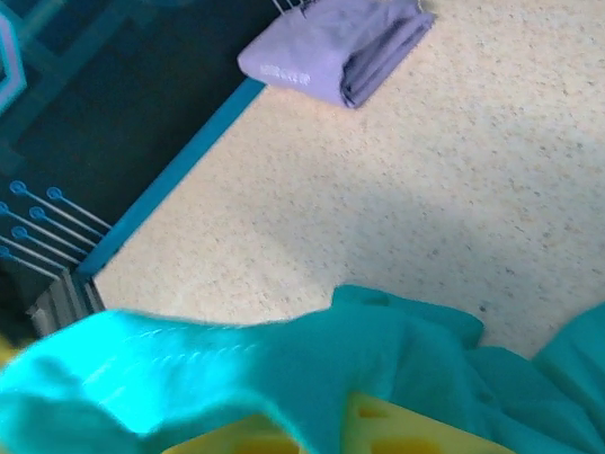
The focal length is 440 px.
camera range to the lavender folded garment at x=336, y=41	51.5 cm
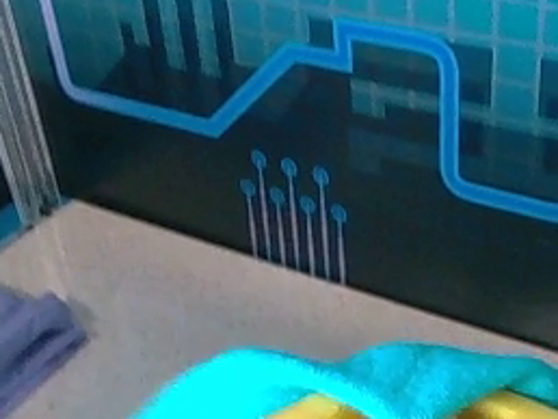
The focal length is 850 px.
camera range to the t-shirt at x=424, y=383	8.6 cm
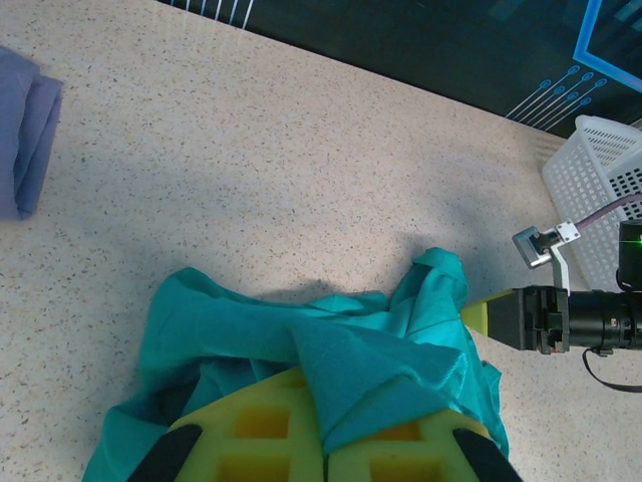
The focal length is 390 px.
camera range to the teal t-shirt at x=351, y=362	8.0 cm
